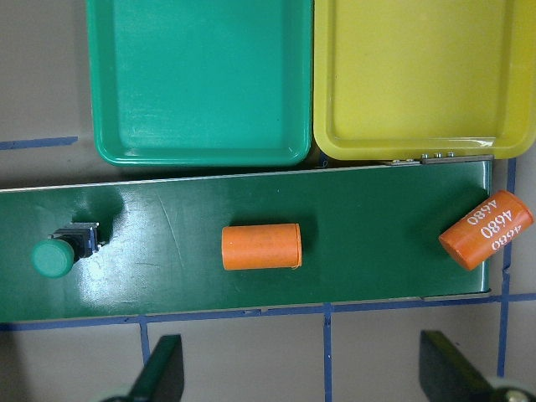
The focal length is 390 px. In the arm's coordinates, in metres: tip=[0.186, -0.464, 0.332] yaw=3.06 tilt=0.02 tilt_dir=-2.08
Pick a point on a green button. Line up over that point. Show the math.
Green button: at (53, 255)
Spot straight below the gripper: (280, 235)
Gap right in the image ~ -0.214 m
Gap up in the image ~ -0.007 m
Image right, in the arm's axes = (cos(yaw), sin(yaw)) = (cos(3.06), sin(3.06)) = (-0.997, 0.082)
Image up, in the arm's axes = (-sin(yaw), cos(yaw)) = (-0.082, -0.997)
Move = gap right * image right + gap up * image up = -0.214 * (-0.997, 0.082) + (-0.007) * (-0.082, -0.997) = (0.214, -0.011) m
Goal = tip + move = (0.186, -0.464) + (0.214, -0.011) = (0.400, -0.475) m
Distance to move = sqrt(0.214**2 + (-0.011)**2) = 0.214 m
Lined up before moving (within 0.02 m)? 0.214 >= 0.02, so no
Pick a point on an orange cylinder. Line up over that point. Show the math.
Orange cylinder: at (490, 226)
Spot straight below the gripper: (280, 235)
Gap right in the image ~ 0.216 m
Gap up in the image ~ 0.005 m
Image right, in the arm's axes = (cos(yaw), sin(yaw)) = (cos(3.06), sin(3.06)) = (-0.997, 0.082)
Image up, in the arm's axes = (-sin(yaw), cos(yaw)) = (-0.082, -0.997)
Move = gap right * image right + gap up * image up = 0.216 * (-0.997, 0.082) + 0.005 * (-0.082, -0.997) = (-0.216, 0.013) m
Goal = tip + move = (0.186, -0.464) + (-0.216, 0.013) = (-0.030, -0.451) m
Distance to move = sqrt((-0.216)**2 + 0.013**2) = 0.216 m
Lined up before moving (within 0.02 m)? 0.216 >= 0.02, so no
